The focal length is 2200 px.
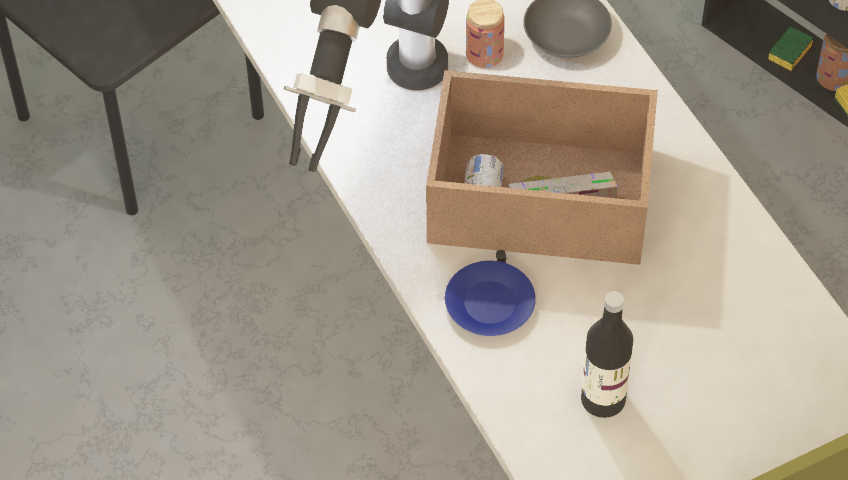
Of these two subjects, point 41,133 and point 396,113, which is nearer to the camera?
point 396,113

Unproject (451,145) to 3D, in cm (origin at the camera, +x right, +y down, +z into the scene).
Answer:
(5.0, -17.3, 404.0)

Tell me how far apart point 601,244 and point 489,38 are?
0.482 m

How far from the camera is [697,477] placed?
143.13 inches

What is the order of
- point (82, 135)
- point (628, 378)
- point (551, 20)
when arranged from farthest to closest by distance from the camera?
point (82, 135) → point (551, 20) → point (628, 378)

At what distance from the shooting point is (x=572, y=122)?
13.056 ft

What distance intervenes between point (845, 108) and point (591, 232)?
1.390 m

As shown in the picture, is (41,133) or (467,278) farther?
(41,133)

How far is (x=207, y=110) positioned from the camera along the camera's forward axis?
505.6 cm

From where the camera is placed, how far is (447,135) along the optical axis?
3973 millimetres

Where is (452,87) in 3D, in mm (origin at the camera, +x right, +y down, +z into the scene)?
(51, -273, 3943)

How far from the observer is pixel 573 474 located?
3.641m

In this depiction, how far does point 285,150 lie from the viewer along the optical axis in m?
4.987

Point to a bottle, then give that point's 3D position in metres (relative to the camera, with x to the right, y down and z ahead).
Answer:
[607, 361], at (0.297, 0.196, 3.560)

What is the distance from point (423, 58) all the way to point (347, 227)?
0.855 meters

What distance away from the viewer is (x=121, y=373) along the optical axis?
464.4 cm

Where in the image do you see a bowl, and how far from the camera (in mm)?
(567, 26), 4203 mm

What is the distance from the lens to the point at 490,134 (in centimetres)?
403.8

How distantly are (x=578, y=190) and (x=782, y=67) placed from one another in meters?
1.371
